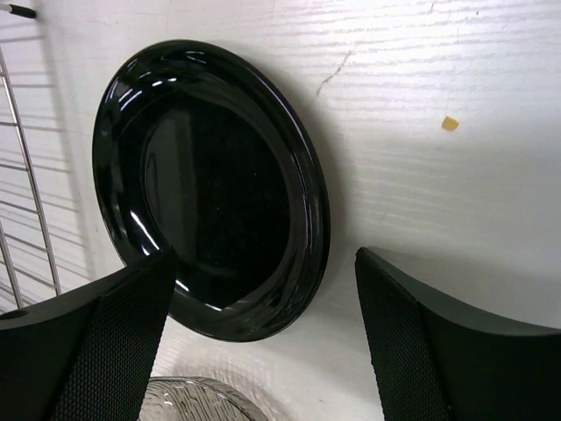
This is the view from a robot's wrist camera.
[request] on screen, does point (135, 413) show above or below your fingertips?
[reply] below
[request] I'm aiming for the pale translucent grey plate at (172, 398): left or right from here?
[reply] left
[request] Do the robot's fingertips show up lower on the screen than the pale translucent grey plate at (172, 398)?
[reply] no
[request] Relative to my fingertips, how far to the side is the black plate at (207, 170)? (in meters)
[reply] left: 0.031 m
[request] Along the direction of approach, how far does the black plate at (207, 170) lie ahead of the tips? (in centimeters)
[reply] 4.4 cm
